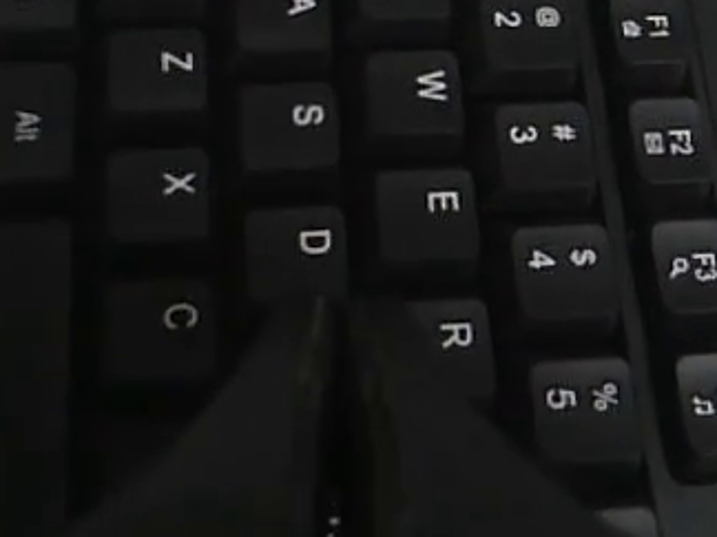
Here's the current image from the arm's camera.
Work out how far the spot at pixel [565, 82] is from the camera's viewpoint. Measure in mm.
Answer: The depth is 167 millimeters.
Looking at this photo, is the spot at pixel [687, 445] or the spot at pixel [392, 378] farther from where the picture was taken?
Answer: The spot at pixel [687, 445] is deeper.
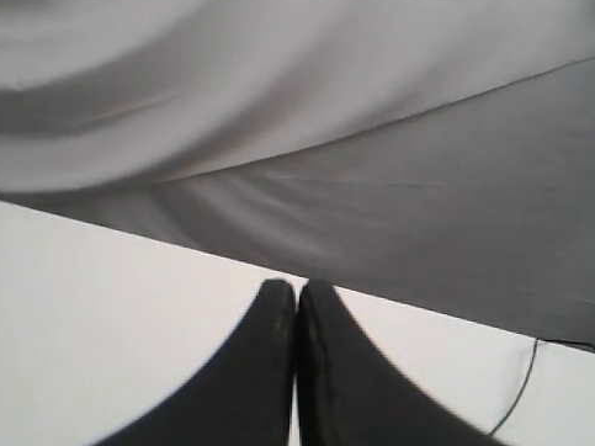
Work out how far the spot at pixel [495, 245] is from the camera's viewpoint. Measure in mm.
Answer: The depth is 1256 millimeters.
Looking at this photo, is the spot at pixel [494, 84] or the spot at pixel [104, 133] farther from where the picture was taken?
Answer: The spot at pixel [104, 133] is deeper.
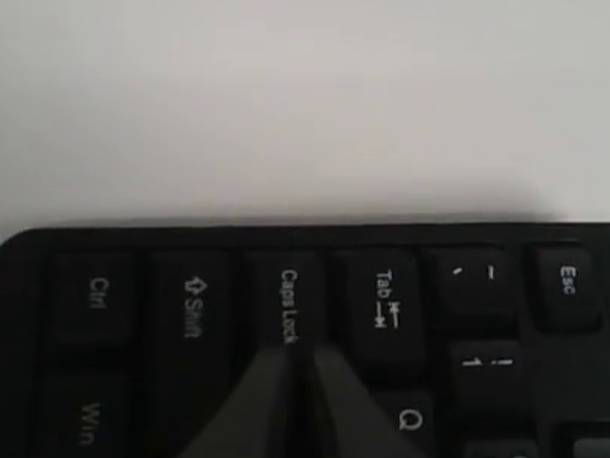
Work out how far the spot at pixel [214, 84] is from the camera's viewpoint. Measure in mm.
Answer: The depth is 191 millimeters.
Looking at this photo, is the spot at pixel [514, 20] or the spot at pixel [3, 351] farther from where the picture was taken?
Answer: The spot at pixel [514, 20] is deeper.
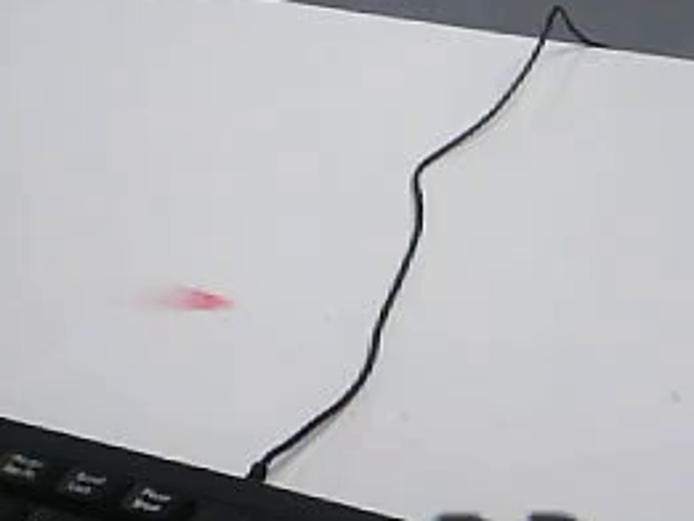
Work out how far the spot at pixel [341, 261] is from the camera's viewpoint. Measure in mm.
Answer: The depth is 506 millimeters.
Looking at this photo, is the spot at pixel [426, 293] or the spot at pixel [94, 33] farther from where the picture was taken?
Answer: The spot at pixel [94, 33] is deeper.
